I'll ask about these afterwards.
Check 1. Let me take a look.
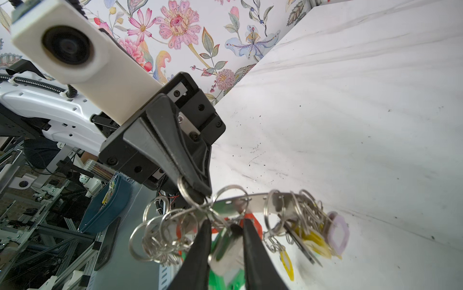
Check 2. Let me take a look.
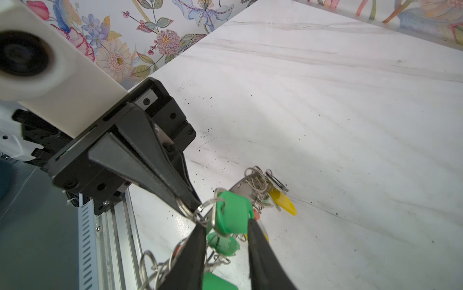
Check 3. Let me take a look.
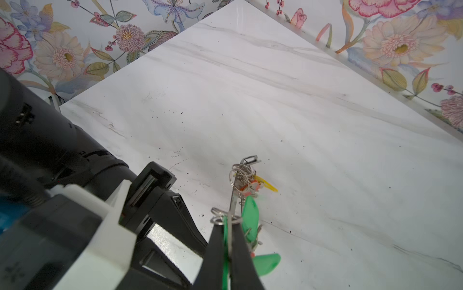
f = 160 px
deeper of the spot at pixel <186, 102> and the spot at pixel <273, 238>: the spot at pixel <186, 102>
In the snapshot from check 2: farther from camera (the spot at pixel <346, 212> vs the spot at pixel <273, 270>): the spot at pixel <346, 212>
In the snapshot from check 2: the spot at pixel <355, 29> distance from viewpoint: 41.4 cm
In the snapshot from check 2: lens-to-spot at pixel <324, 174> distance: 27.6 cm
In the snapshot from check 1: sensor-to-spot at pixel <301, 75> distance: 44.9 cm
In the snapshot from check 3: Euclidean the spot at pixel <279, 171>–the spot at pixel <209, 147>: 16.7 cm
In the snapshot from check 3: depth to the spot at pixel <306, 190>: 32.9 cm
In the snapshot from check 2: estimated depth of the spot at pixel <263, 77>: 42.3 cm
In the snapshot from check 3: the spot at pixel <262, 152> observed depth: 37.0 cm
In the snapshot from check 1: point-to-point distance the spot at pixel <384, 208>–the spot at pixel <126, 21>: 77.5 cm
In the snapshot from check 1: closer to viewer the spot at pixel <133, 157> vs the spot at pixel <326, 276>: the spot at pixel <133, 157>
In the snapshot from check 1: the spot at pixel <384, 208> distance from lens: 20.5 cm
